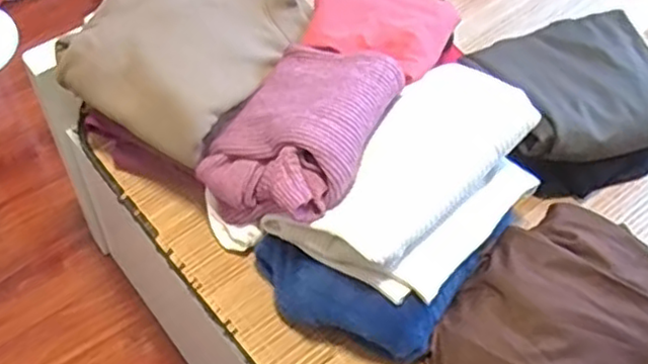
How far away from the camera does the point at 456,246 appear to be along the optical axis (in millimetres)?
741

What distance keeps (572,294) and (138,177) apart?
0.53m

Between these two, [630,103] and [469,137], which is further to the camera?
[630,103]

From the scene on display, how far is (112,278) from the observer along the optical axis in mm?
1225

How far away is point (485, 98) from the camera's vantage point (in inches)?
29.47

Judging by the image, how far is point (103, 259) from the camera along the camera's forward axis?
4.118 feet

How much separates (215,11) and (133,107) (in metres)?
0.16

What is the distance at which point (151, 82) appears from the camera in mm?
750

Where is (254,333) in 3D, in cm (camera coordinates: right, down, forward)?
(-7.7, 16.7, 75.1)

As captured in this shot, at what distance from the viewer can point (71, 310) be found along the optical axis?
1.19 m

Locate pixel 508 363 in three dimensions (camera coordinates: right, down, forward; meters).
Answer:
(0.178, 0.177, 0.694)

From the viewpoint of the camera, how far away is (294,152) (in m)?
0.68

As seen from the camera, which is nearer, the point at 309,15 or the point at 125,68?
the point at 125,68

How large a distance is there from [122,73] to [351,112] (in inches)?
10.84

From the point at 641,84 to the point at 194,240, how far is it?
55.8cm

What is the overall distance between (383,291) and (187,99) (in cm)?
29.6

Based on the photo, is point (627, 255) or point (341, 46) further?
point (341, 46)

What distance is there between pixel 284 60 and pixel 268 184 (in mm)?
190

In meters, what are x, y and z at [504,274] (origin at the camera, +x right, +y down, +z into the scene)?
(0.180, 0.094, 0.723)

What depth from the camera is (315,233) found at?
71.7cm

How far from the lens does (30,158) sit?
1.39 metres
